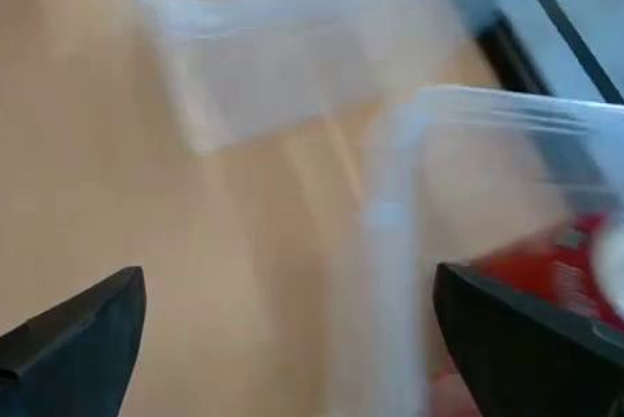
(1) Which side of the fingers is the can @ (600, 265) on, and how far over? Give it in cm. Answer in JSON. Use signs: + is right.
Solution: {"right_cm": 12.9}
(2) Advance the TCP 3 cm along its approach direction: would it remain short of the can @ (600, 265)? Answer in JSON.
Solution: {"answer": true}
